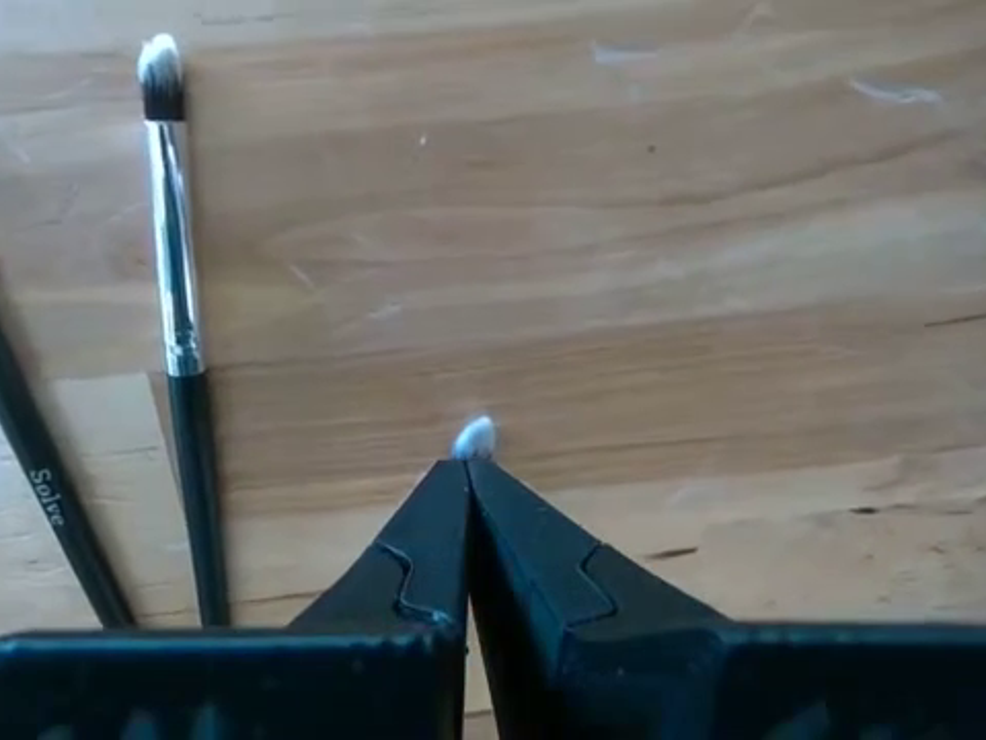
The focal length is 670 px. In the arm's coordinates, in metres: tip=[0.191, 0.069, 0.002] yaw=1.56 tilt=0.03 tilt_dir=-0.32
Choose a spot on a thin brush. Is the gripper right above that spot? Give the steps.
Thin brush: pixel (475, 436)
Where the gripper would land: (467, 440)
Offset right in the image ≈ 0.002 m
Offset up in the image ≈ 0.001 m
Image right, in the arm's axes = (cos(yaw), sin(yaw)) = (cos(1.56), sin(1.56)) = (0.011, 1.000)
Image up, in the arm's axes = (-sin(yaw), cos(yaw)) = (-1.000, 0.011)
Move = offset right × image right + offset up × image up = 0.002 × (0.011, 1.000) + 0.001 × (-1.000, 0.011) = (-0.001, 0.002) m
Goal = tip + move = (0.191, 0.069) + (-0.001, 0.002) = (0.190, 0.071) m
Length of the move = √((-0.001)² + 0.002²) = 0.002 m
Lined up (within 0.02 m)? 0.002 < 0.02, so yes
